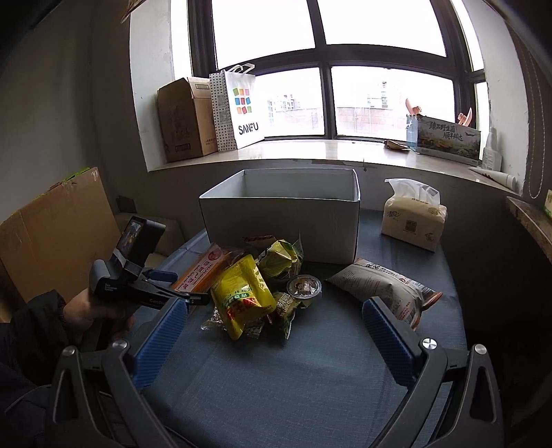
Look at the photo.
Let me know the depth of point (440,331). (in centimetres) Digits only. 20.2
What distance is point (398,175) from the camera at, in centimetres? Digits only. 45.8
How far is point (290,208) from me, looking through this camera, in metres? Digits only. 0.334
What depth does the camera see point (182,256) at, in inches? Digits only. 17.0
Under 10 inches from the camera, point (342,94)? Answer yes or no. no
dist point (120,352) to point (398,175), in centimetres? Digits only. 59.1
